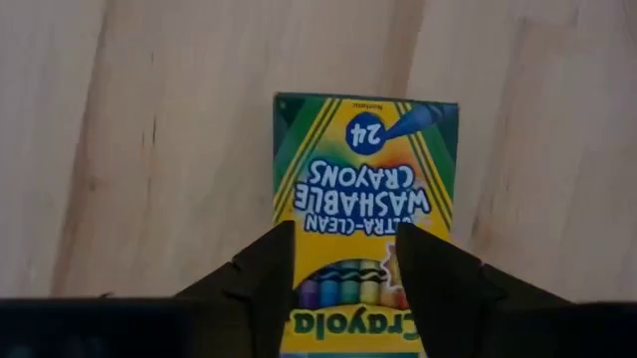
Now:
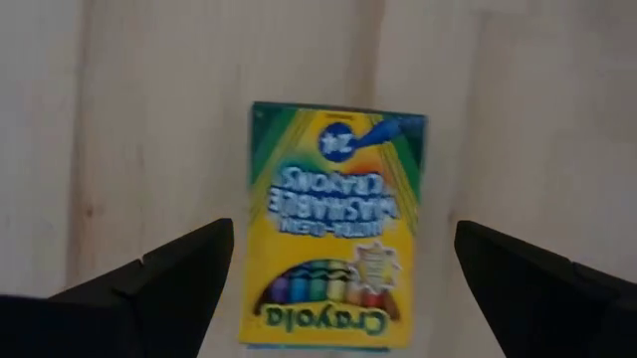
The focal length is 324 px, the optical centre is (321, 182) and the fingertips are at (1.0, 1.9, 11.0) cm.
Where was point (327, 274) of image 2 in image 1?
[359, 275]
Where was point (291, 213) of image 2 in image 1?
[317, 210]
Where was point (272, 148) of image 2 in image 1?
[297, 141]
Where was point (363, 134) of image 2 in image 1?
[393, 124]
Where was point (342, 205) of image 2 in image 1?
[372, 200]
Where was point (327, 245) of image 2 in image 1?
[358, 244]
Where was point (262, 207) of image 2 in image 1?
[287, 204]
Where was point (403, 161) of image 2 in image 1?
[435, 153]
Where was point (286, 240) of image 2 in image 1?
[313, 239]
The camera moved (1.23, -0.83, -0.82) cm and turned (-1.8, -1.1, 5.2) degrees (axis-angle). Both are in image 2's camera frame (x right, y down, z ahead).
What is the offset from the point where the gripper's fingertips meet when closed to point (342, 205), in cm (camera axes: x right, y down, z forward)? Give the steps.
Same point in image 1: (372, 200)
Lens distortion: small
With the camera's turn undone = (372, 200) rotated by (1.8, 1.1, -5.2) degrees = (379, 185)
Disparity in x = 379 - 342 = 37 px
Pixels from centre = 379 - 321 = 58 px
Depth = (focal length * move right - pixels from centre * move ahead) / disparity = (324 * 1.23 - 58 * (-0.82)) / 37 = (398.52 - (-47.56)) / 37 = 446.08 / 37 = 12.1 cm
Right of the camera = (x - centre x) * depth / focal length = (342 - 321) * 12.1 / 324 = 0.8 cm
Down from the camera = (y - centre y) * depth / focal length = (205 - 182) * 12.1 / 324 = 0.9 cm
From the fingertips = (right, down, depth) - fingertips = (0.8, 0.9, 12.1) - (1.0, 1.9, 11.0) = (-0.2, -1.0, 1.1) cm
Between the fingers? maybe
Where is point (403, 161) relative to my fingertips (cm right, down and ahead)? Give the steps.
Same point in image 1: (435, 153)
Lens distortion: small
With the camera's turn undone = (435, 153) rotated by (1.8, 1.1, -5.2) degrees = (439, 132)
Disparity in x = 439 - 403 = 36 px
Pixels from centre = 439 - 321 = 118 px
Depth = (focal length * move right - pixels from centre * move ahead) / disparity = (324 * 1.23 - 118 * (-0.82)) / 36 = (398.52 - (-96.76)) / 36 = 495.28 / 36 = 13.8 cm
Right of the camera = (x - centre x) * depth / focal length = (403 - 321) * 13.8 / 324 = 3.5 cm
Down from the camera = (y - centre y) * depth / focal length = (161 - 182) * 13.8 / 324 = -0.9 cm
From the fingertips = (right, down, depth) - fingertips = (3.5, -0.9, 13.8) - (1.0, 1.9, 11.0) = (2.5, -2.8, 2.8) cm
Between the fingers? no
